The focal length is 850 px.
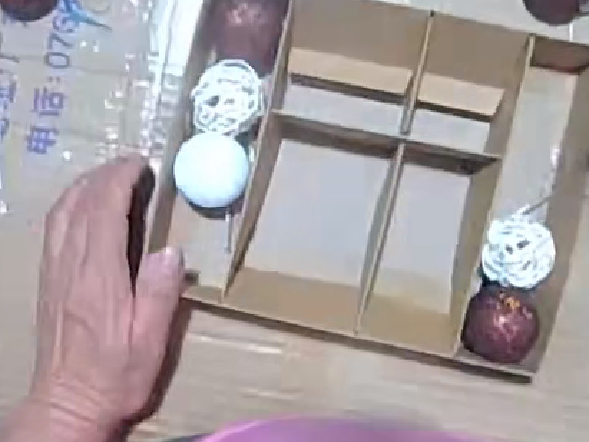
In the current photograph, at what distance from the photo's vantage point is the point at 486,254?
1.442 ft

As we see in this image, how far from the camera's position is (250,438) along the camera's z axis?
42.1 cm

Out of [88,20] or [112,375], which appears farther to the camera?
[88,20]

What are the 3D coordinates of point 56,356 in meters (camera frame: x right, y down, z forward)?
(-0.120, 0.068, 0.429)

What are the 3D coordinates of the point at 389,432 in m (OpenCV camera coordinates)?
(0.047, 0.105, 0.429)

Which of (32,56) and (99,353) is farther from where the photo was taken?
(32,56)

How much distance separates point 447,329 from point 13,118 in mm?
262

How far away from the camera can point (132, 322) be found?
418 millimetres

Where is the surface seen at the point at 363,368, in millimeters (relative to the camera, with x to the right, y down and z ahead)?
(37, 80, 467)

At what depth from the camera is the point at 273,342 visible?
18.41 inches

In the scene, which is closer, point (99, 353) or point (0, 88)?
point (99, 353)

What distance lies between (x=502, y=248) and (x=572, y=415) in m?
0.103

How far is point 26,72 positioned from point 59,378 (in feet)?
0.559

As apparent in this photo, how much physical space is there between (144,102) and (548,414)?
10.87 inches

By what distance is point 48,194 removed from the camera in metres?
0.470

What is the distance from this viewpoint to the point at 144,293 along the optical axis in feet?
1.372

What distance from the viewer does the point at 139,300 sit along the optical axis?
418mm

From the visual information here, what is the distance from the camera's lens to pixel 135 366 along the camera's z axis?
0.417m

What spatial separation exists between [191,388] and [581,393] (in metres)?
0.209

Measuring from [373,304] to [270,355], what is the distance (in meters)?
0.065

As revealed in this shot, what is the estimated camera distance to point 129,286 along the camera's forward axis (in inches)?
16.58
